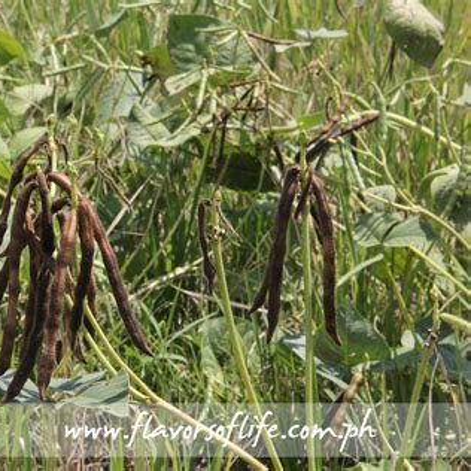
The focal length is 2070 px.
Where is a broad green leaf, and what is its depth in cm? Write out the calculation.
Location: (204, 45)
Edges: (167, 32), (252, 60)
Size in the image = sqrt((252 - 167)^2 + (60 - 32)^2) = 89 px
Actual size ≈ 6.1 cm
Distance = focal length * actual size / size in the image = 2070 * 6.1 / 89 = 141.9 cm
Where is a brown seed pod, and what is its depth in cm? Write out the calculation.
Location: (14, 276)
Edges: (0, 374), (24, 185)
Size in the image = sqrt((24 - 0)^2 + (374 - 185)^2) = 191 px
Actual size ≈ 9.0 cm
Distance = focal length * actual size / size in the image = 2070 * 9.0 / 191 = 97.5 cm
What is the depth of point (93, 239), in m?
0.968
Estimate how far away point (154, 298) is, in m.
1.364
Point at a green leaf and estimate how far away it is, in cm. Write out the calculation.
Location: (392, 231)
Edges: (356, 228), (435, 234)
Size in the image = sqrt((435 - 356)^2 + (234 - 228)^2) = 79 px
Actual size ≈ 4.8 cm
Distance = focal length * actual size / size in the image = 2070 * 4.8 / 79 = 125.8 cm
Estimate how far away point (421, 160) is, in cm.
148.6
